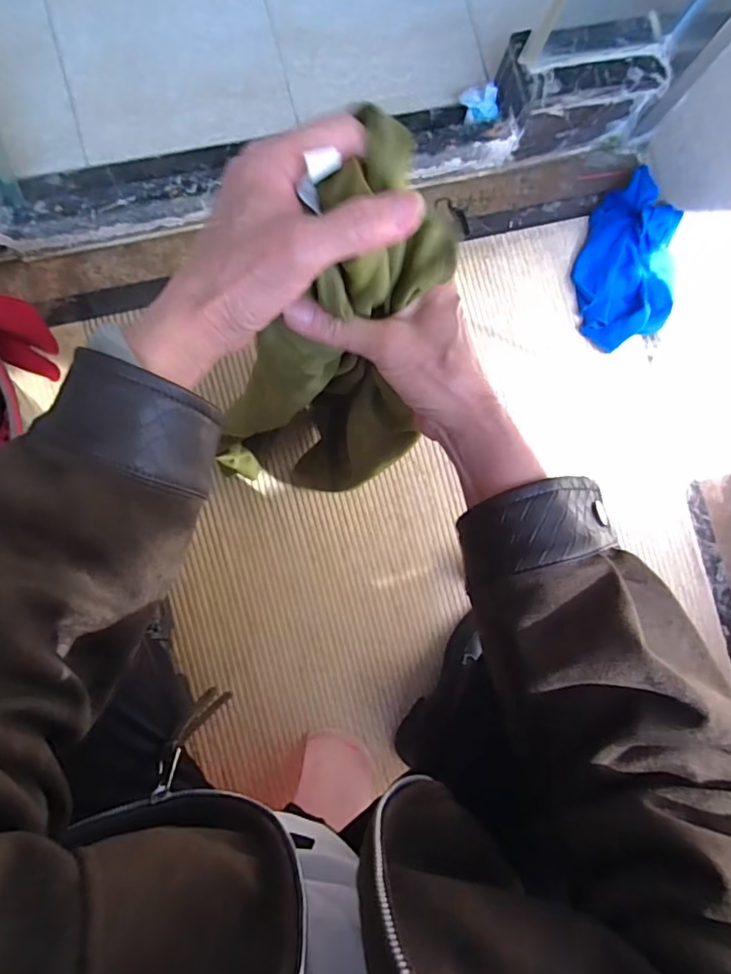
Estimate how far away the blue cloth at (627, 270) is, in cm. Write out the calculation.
Opposite edges: (636, 168), (616, 349)
True size: about 27.4 cm
Size in pixels = sqrt((636 - 616)^2 + (349 - 168)^2) = 182 px
Focal length: about 510 px
Depth = focal length * true size / size in pixels = 510 * 27.4 / 182 = 76.8 cm
